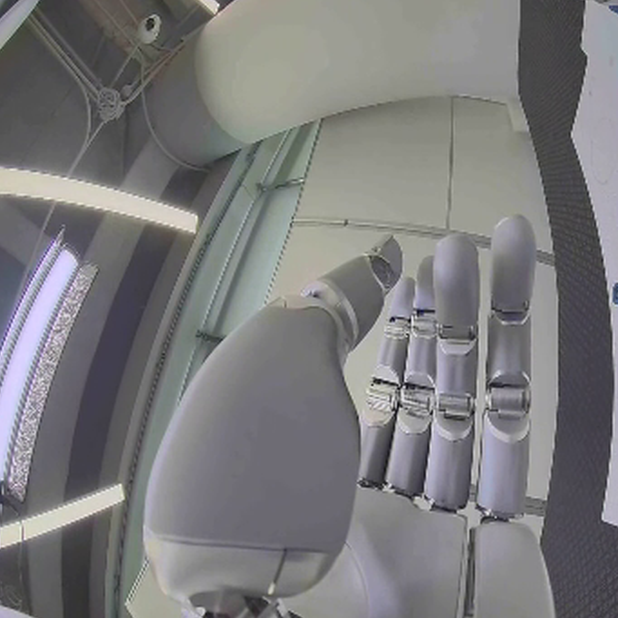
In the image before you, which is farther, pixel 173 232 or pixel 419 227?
pixel 173 232

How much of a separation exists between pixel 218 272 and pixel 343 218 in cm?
115.6

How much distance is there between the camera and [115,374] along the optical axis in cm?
147.9

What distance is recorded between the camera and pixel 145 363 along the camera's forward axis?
149.2cm

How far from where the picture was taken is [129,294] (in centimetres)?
156.2

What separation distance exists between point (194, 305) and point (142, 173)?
3.076ft

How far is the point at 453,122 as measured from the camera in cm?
118.8

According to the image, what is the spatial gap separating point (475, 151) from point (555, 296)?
0.75 meters

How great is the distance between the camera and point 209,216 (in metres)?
1.84

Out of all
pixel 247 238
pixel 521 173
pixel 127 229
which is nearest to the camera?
pixel 521 173

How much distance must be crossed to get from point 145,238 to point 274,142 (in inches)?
53.70

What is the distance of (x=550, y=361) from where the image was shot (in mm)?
698

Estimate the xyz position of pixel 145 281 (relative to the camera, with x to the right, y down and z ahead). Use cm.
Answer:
(-123.2, -19.1, 166.3)

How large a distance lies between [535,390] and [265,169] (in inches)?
94.39

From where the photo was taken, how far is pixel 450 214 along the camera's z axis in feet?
3.41

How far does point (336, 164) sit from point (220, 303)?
1176 millimetres

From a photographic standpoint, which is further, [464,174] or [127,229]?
[127,229]

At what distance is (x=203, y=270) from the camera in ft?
6.07

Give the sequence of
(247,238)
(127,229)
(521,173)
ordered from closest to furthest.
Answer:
(521,173)
(127,229)
(247,238)

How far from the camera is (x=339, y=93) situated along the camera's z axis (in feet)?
3.79

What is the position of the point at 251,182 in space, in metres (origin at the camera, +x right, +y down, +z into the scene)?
(-0.529, -0.915, 2.118)

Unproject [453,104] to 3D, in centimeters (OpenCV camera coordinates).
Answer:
(88.3, -109.1, 123.0)

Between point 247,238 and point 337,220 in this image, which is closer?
point 337,220
